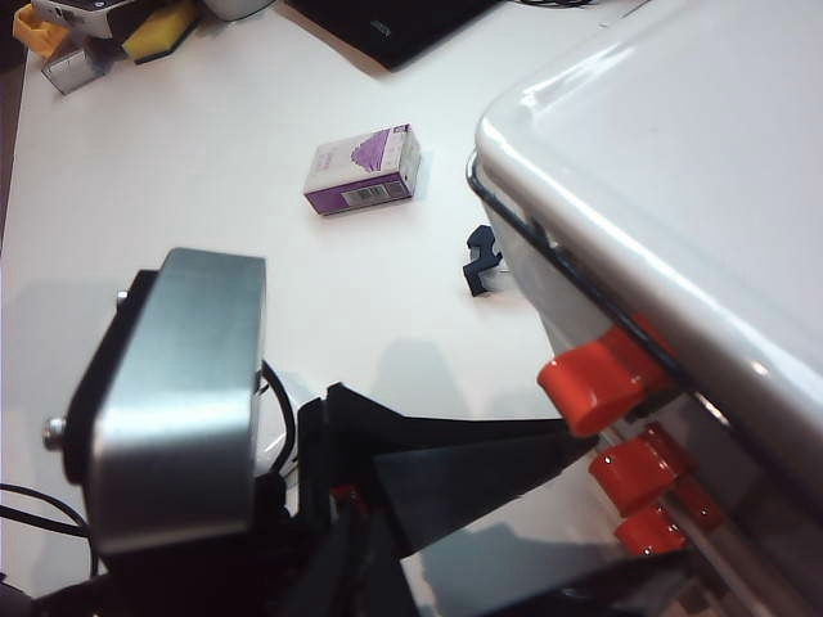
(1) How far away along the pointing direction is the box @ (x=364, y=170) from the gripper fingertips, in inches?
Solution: 13
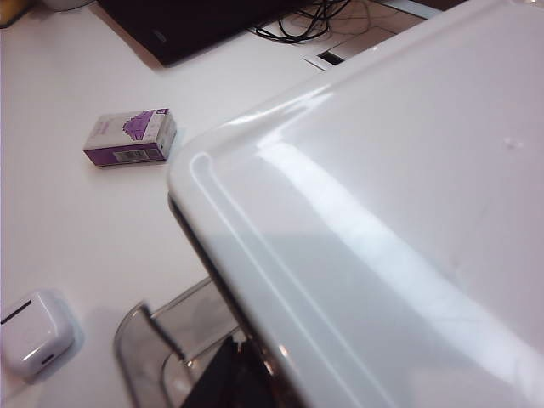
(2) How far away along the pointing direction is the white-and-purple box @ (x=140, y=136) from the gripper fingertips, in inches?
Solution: 11
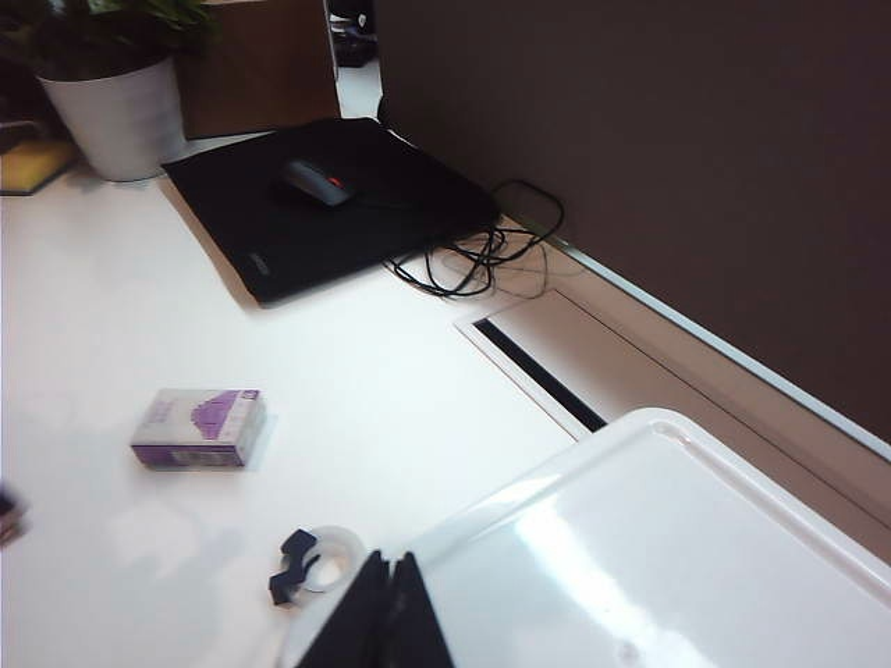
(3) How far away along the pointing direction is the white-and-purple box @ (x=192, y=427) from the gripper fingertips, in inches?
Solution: 11
